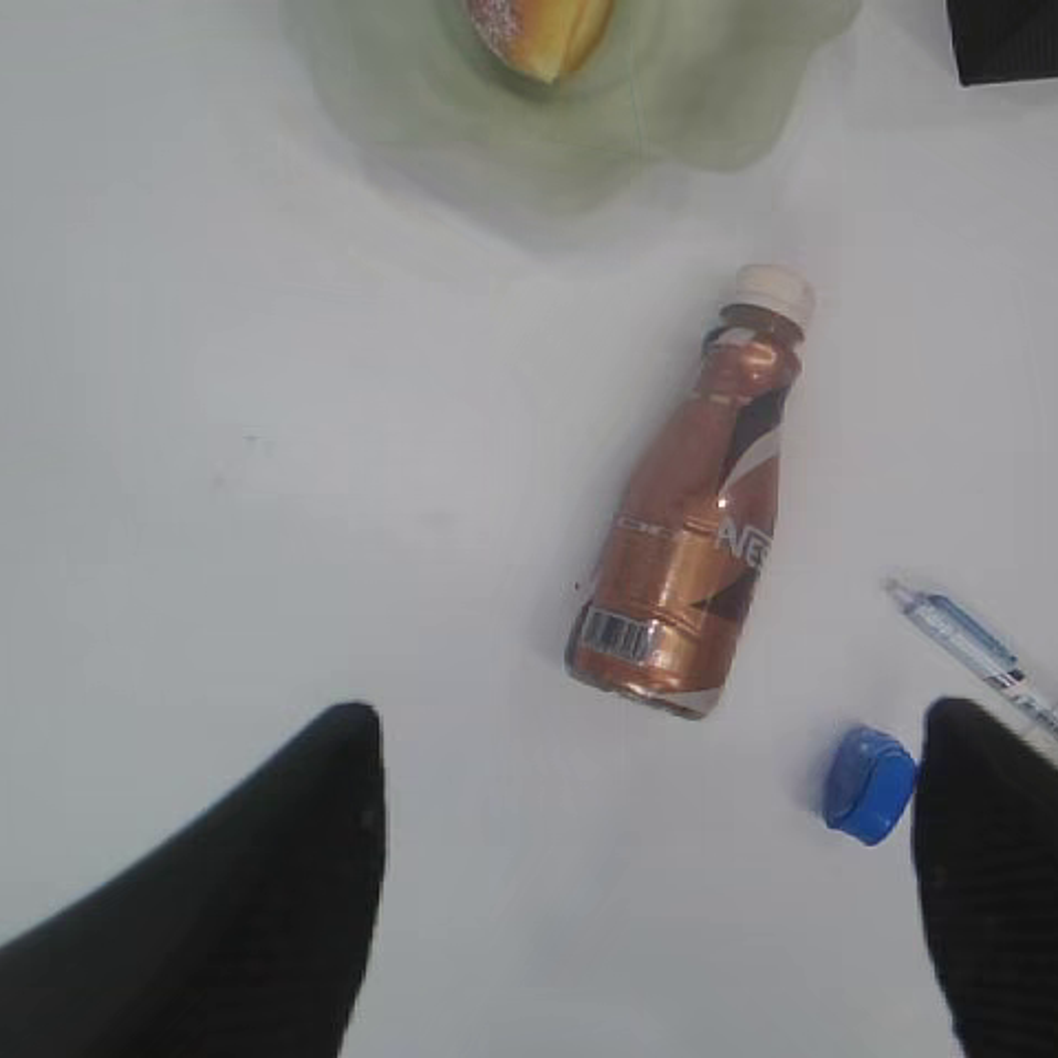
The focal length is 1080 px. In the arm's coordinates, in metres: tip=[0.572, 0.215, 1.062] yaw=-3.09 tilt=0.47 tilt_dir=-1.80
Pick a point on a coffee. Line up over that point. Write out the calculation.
Coffee: at (688, 541)
Where the gripper would land: (530, 637)
Offset right in the image ≈ 0.050 m
Offset up in the image ≈ 0.035 m
Image right, in the arm's axes = (cos(yaw), sin(yaw)) = (cos(-3.09), sin(-3.09)) = (-0.999, -0.052)
Image up, in the arm's axes = (-sin(yaw), cos(yaw)) = (0.052, -0.999)
Move = offset right × image right + offset up × image up = 0.050 × (-0.999, -0.052) + 0.035 × (0.052, -0.999) = (-0.048, -0.038) m
New position = tip + move = (0.572, 0.215) + (-0.048, -0.038) = (0.524, 0.177) m
Length of the move = √((-0.048)² + (-0.038)²) = 0.061 m
Lined up already (within 0.02 m)? 0.061 ≥ 0.02, so no
